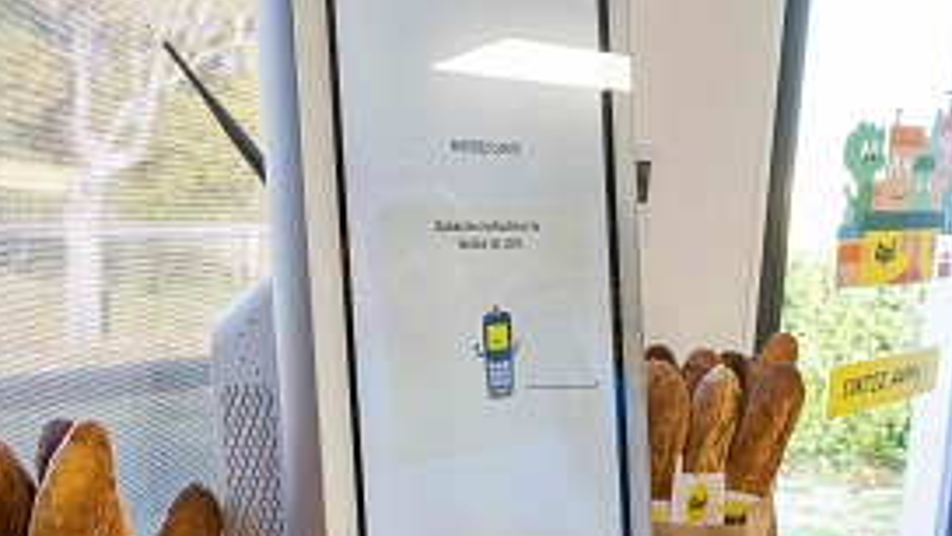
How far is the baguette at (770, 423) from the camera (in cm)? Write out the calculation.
Opposite edges: (787, 363), (744, 493)
Physical span ≈ 13.1 cm
Apparent span = √((787 − 744)² + (493 − 363)²) = 137 px
Focal length ≈ 1290 px
Depth = focal length × physical span ÷ apparent span = 1290 × 13.1 ÷ 137 = 123.4 cm
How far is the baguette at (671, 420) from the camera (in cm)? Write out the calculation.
Opposite edges: (662, 359), (667, 499)
Physical span ≈ 12.6 cm
Apparent span = √((667 − 662)² + (499 − 359)²) = 140 px
Depth = focal length × physical span ÷ apparent span = 1290 × 12.6 ÷ 140 = 116.1 cm
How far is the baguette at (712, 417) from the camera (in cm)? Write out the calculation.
Opposite edges: (721, 361), (704, 474)
Physical span ≈ 10.5 cm
Apparent span = √((721 − 704)² + (474 − 361)²) = 114 px
Depth = focal length × physical span ÷ apparent span = 1290 × 10.5 ÷ 114 = 118.8 cm
